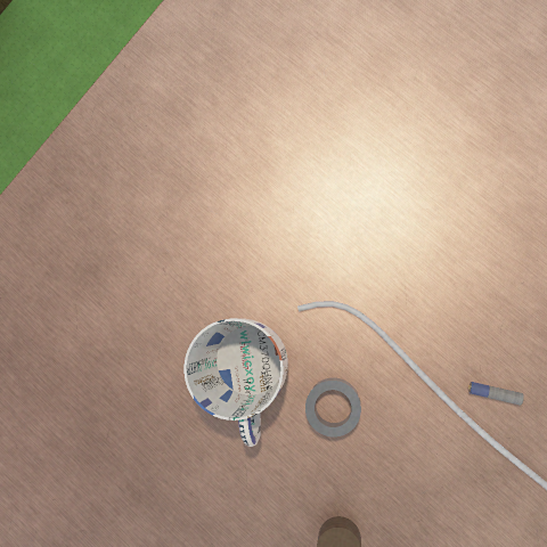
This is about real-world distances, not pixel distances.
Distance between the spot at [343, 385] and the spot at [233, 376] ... 4.0 in
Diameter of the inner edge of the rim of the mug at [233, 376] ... 3.0 in
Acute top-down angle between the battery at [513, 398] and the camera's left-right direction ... 13 degrees
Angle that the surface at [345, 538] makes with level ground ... 1 degree
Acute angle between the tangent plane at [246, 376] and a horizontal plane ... 0 degrees
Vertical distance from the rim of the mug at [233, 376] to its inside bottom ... 2.9 in
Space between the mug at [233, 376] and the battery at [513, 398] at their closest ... 6.2 in
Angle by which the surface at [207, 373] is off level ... 83 degrees
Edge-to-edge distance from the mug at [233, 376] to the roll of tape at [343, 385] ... 1.0 in
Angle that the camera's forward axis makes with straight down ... 9 degrees
